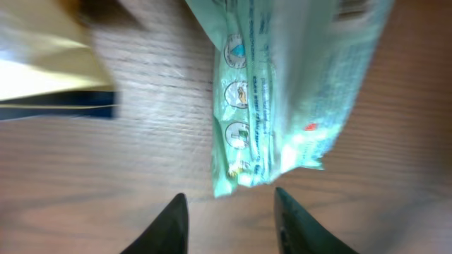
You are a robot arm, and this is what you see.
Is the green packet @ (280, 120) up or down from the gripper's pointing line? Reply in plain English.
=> In gripper coordinates, the vertical direction toward the green packet @ (280, 120) is up.
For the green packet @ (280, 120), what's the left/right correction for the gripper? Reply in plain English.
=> Measured left/right from the fingertips, the green packet @ (280, 120) sits 2.5 centimeters to the right.
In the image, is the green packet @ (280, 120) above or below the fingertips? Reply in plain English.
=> The green packet @ (280, 120) appears above the fingertips in the image.
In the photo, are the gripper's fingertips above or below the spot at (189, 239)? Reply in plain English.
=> The gripper's fingertips appear above the spot at (189, 239) in the photo.
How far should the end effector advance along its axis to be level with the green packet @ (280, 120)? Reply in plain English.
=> The forward distance from the fingertips along the approach axis to the green packet @ (280, 120) is 2.2 centimeters.
